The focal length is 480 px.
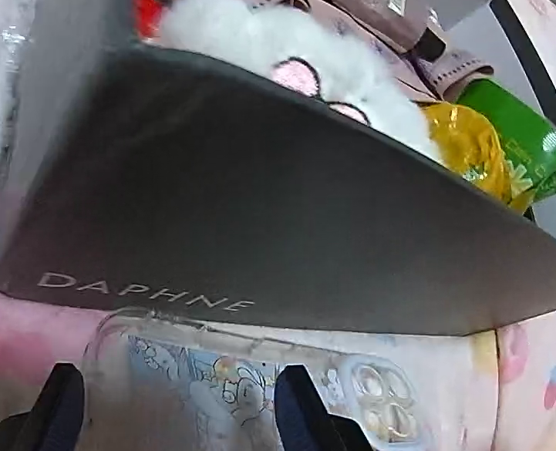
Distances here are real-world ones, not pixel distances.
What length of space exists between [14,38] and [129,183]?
112mm

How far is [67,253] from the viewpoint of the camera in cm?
10.5

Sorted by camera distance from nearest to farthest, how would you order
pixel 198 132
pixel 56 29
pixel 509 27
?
pixel 198 132
pixel 56 29
pixel 509 27

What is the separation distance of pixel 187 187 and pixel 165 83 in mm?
28

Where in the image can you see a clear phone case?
(241, 392)

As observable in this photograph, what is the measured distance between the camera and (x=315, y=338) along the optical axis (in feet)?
0.663

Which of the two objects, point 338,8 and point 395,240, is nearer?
point 395,240

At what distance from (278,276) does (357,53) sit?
0.081 m

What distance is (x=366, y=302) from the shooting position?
6.84 inches

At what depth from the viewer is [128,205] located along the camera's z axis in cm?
9.2

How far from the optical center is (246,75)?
0.221ft

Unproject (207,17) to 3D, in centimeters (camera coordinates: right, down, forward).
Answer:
(-1.9, -6.4, 13.5)

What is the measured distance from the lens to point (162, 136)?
7.5cm

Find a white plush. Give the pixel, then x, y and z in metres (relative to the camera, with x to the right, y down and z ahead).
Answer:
(278, 60), at (0.002, -0.049, 0.137)

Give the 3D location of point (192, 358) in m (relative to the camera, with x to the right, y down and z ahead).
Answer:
(-0.028, 0.045, 0.155)

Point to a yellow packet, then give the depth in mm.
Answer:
(479, 146), 192 mm

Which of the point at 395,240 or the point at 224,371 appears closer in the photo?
the point at 395,240

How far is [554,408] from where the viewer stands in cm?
30.9

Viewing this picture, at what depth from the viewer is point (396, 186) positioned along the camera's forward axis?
0.099 metres

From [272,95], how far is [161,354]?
10.6 centimetres

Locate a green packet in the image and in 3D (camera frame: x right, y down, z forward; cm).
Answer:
[542, 146], at (13.9, -4.2, 21.7)

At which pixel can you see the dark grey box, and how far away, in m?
(256, 192), 0.095 m
